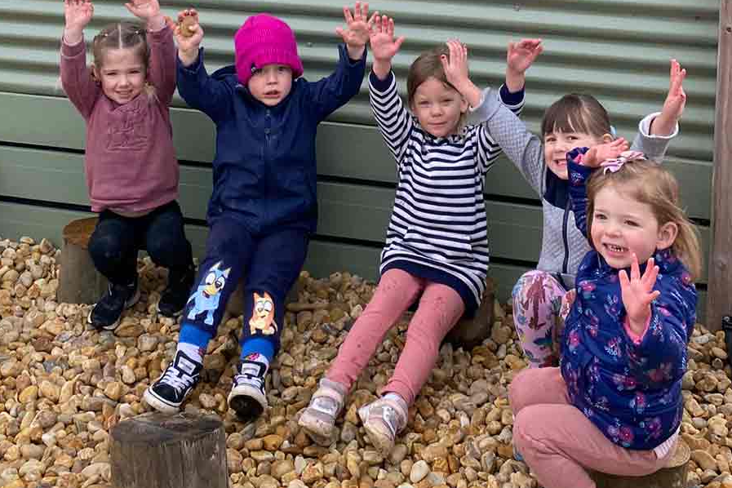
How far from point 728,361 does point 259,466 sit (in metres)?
2.02

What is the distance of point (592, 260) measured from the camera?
3.57 metres

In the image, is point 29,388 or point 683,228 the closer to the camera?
point 683,228

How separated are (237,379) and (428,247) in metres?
0.96

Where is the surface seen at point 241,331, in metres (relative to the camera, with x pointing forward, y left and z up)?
(4.83, 0.52, -0.37)

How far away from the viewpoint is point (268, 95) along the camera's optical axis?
4.90 metres

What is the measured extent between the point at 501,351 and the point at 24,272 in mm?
2386

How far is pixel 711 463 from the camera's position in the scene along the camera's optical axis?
157 inches

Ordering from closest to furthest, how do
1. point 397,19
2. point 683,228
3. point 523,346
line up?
point 683,228
point 523,346
point 397,19

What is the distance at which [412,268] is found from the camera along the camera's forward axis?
468cm

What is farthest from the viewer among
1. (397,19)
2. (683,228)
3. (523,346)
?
(397,19)

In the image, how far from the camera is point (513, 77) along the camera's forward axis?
4.50 metres

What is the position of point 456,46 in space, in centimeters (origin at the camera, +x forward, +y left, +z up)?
(444, -35, 76)

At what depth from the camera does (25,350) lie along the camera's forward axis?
4970 mm

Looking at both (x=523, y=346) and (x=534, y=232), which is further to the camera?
(x=534, y=232)

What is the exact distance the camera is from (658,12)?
4.79m

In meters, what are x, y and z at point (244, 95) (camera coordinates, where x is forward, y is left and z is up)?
(4.99, 0.53, 0.64)

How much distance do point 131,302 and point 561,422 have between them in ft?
7.90

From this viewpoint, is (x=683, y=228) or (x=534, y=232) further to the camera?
(x=534, y=232)

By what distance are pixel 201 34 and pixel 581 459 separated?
2351 mm

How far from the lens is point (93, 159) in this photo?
5.18m

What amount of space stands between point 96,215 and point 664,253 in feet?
10.5

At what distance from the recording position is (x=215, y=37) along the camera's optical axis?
536 centimetres
